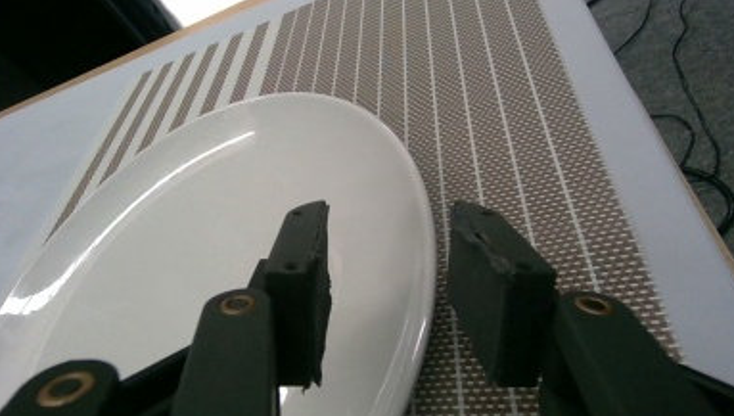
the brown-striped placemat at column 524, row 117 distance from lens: 15.8cm
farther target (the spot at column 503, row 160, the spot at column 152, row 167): the spot at column 152, row 167
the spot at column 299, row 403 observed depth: 11.3cm
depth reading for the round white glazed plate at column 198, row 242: 18.4cm
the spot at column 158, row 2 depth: 169.4cm
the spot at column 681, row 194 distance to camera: 12.0cm
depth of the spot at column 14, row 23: 119.0cm
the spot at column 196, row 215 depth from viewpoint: 19.4cm
